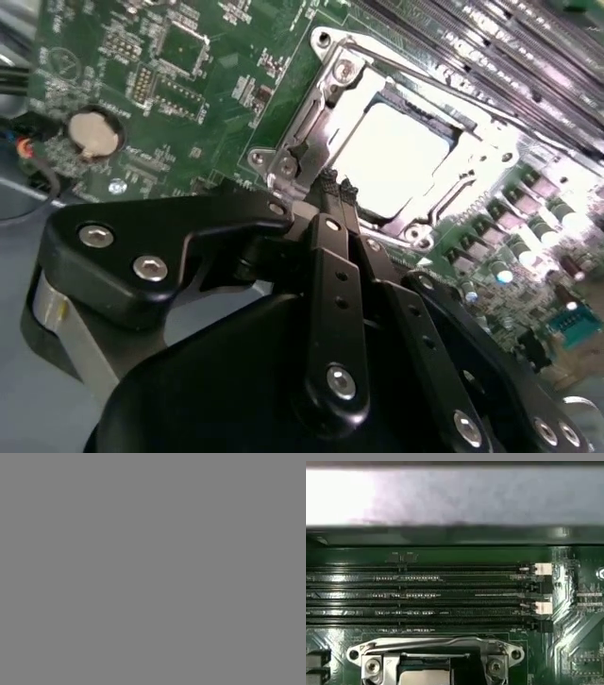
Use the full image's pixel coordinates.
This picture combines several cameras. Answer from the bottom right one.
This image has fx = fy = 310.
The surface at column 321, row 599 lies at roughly 18 cm from the camera.
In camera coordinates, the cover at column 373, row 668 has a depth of 18 cm.
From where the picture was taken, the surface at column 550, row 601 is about 17 cm away.
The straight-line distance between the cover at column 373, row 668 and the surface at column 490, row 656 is 7 cm.
